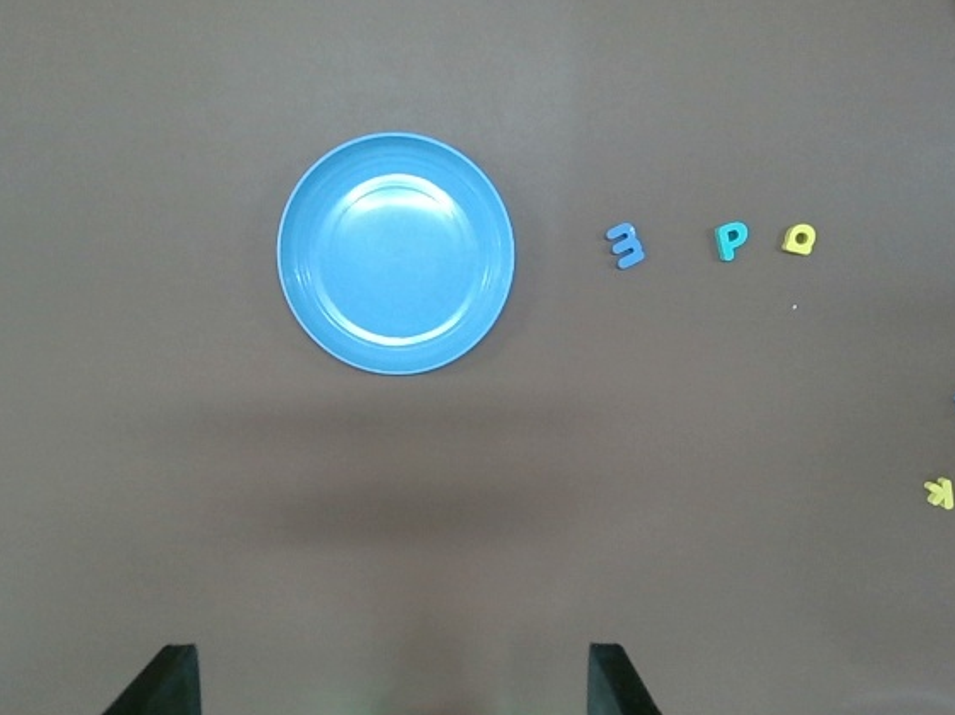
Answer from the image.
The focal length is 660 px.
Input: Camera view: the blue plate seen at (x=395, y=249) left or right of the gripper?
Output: left
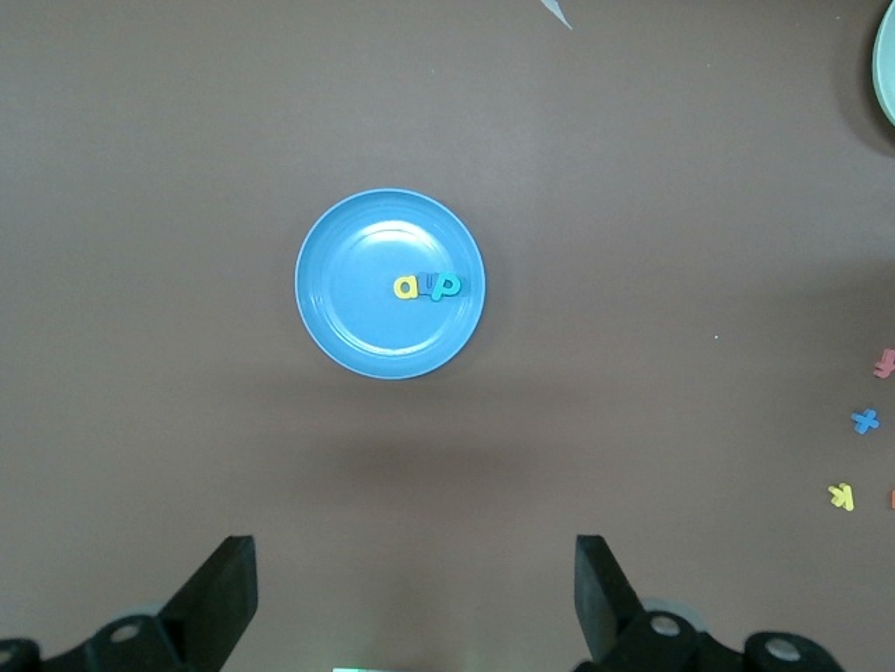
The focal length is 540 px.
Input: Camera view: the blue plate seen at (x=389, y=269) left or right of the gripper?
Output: left
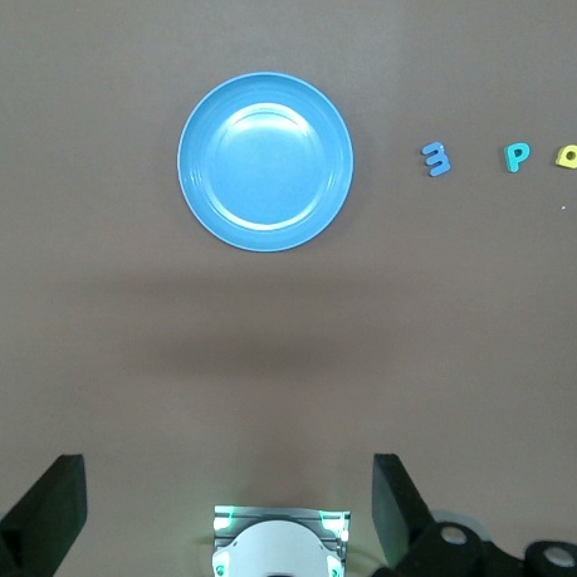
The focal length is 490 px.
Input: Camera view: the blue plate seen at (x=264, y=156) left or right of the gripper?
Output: right
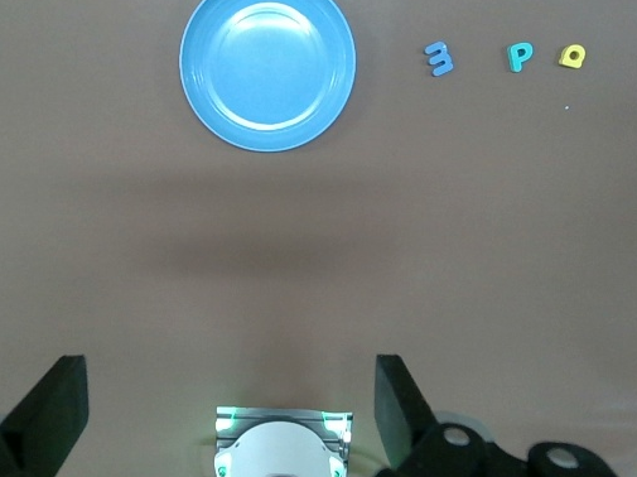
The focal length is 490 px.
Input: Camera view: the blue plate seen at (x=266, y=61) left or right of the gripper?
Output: right
